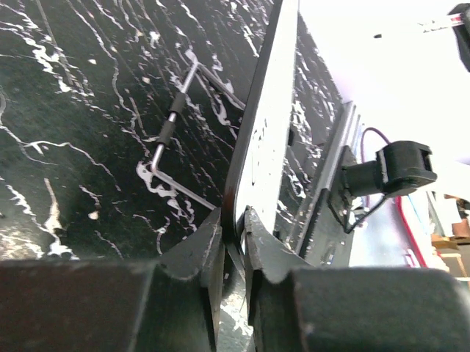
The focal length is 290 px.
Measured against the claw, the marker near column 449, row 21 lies right.
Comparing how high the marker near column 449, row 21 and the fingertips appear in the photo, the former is higher.
